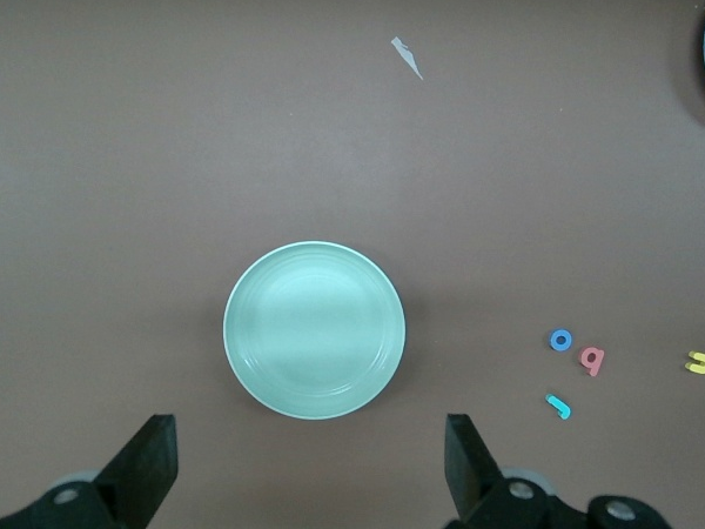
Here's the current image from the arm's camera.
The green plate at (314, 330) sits 20.3 inches from the camera.
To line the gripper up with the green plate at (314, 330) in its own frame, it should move 0.8 inches to the left and 2.3 inches down.
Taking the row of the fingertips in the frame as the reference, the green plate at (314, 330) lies above it.
